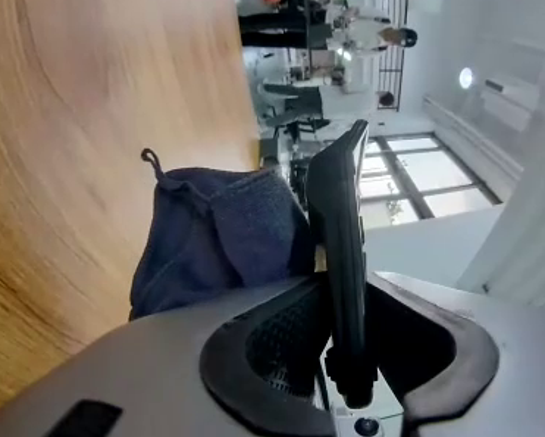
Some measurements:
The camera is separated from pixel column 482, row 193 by 341cm.
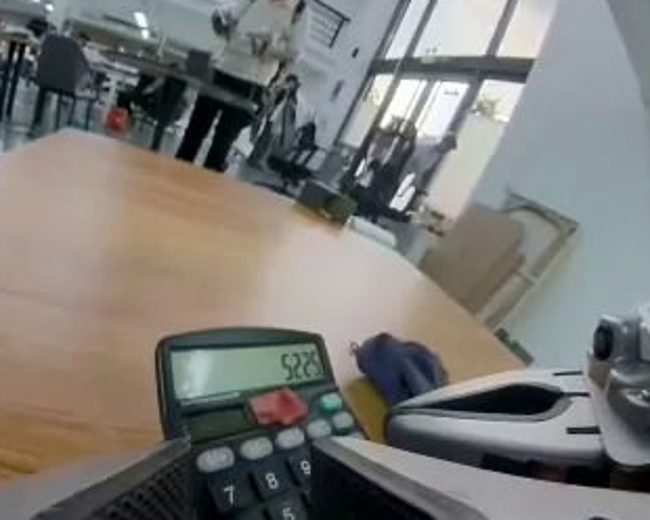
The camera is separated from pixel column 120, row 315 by 19cm.
